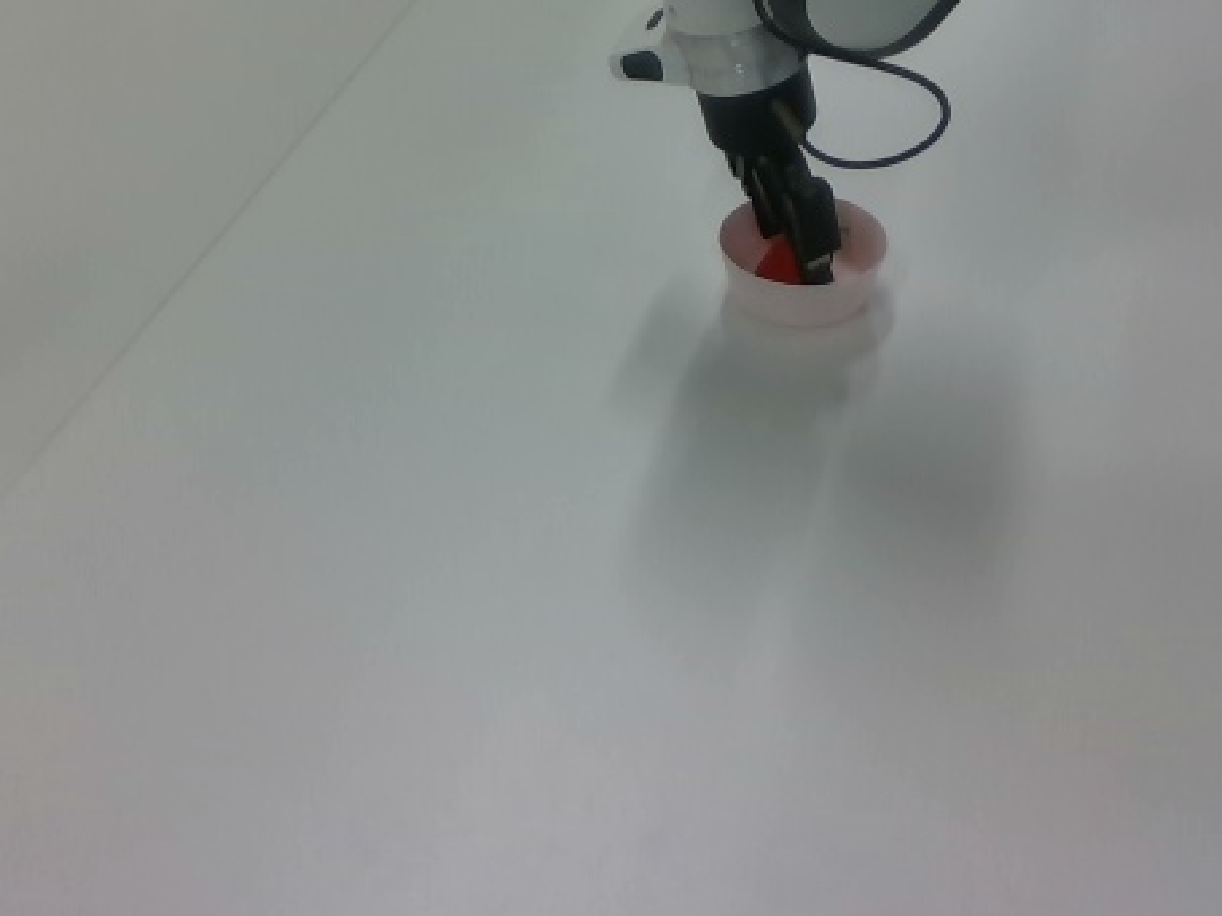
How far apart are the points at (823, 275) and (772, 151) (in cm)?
10.8
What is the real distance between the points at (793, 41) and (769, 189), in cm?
11.7
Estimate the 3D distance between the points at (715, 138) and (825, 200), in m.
0.083
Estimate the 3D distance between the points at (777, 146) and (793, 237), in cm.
7.3
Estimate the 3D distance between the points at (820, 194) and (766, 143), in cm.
4.8
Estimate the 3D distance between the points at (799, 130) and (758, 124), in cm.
3.0
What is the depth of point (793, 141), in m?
1.070
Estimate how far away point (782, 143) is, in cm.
106.7
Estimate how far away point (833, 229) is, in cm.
108.1
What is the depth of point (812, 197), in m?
1.060
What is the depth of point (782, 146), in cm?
106.9
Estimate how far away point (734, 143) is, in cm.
107.4
